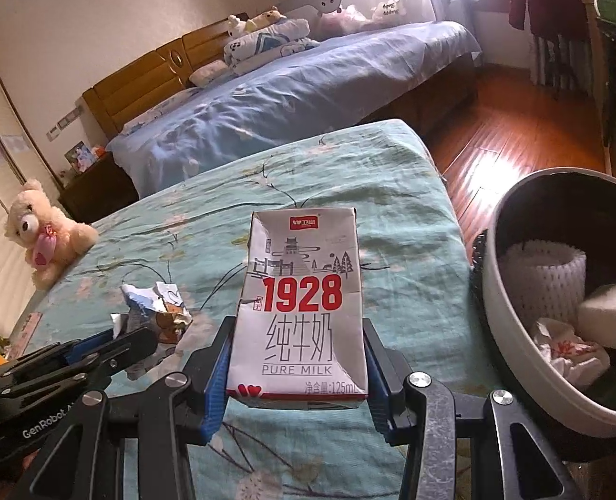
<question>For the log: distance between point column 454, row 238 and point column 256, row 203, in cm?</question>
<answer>Roughly 22.7 cm</answer>
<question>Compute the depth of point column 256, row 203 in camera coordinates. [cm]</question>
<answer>Roughly 34.4 cm</answer>
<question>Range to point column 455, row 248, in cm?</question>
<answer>Roughly 19.7 cm</answer>
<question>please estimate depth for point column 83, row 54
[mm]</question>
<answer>Roughly 1516 mm</answer>
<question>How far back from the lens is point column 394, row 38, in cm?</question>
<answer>Roughly 90.6 cm</answer>
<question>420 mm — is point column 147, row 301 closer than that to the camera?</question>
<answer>Yes</answer>
